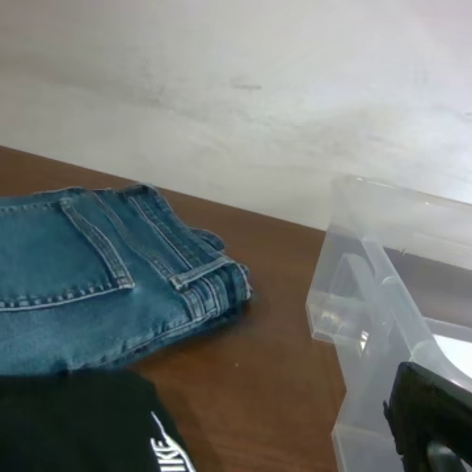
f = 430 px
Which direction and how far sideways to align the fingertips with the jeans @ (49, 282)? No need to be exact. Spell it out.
left four inches
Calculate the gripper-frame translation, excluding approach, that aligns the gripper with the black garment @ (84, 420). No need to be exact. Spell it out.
left two inches, then down five inches
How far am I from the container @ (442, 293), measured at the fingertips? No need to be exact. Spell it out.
eighteen inches
